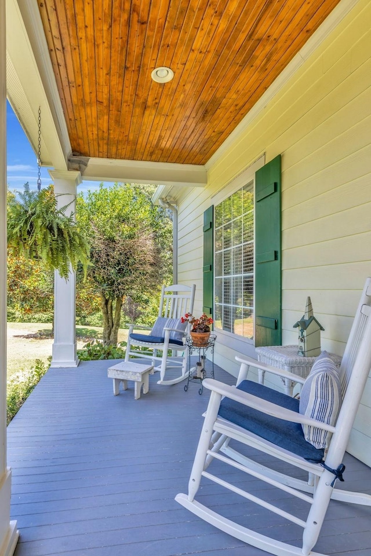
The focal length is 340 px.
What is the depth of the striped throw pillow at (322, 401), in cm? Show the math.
Edge pixels: (330, 357), (307, 442)
Actual size ~ 35.5 cm
Size in the image = sqrt((330 - 307)**2 + (442 - 357)**2) = 88 px
Depth = focal length * actual size / size in the image = 340 * 35.5 / 88 = 137.2 cm
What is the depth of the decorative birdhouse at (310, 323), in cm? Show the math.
Edge pixels: (307, 297), (317, 356)
Actual size ~ 38.8 cm
Size in the image = sqrt((317 - 307)**2 + (356 - 297)**2) = 60 px
Depth = focal length * actual size / size in the image = 340 * 38.8 / 60 = 219.9 cm
